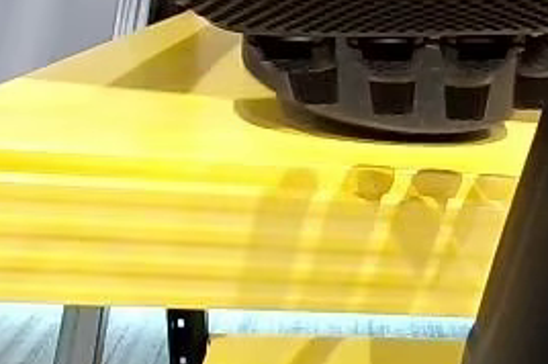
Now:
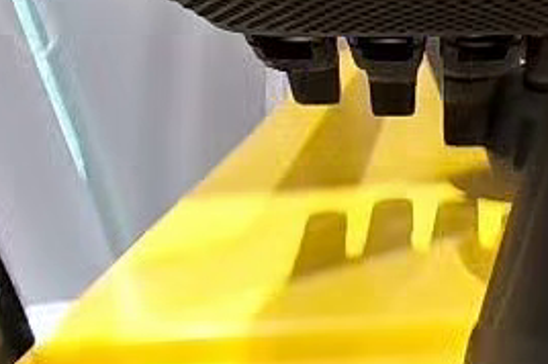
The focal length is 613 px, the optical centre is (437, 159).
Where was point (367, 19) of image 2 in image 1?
on the gripper
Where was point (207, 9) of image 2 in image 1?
on the gripper
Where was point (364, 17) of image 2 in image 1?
on the gripper
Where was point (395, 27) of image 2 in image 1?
on the gripper
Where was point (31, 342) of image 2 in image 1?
out of view
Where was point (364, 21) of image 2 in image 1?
on the gripper
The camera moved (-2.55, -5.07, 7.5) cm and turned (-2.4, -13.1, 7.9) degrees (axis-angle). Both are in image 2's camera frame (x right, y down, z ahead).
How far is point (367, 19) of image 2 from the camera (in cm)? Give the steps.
In image 1: it moves with the camera, so can't triangulate
Depth ≈ 8.7 cm
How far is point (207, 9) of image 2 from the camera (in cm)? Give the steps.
In image 1: it moves with the camera, so can't triangulate
Depth ≈ 8.4 cm
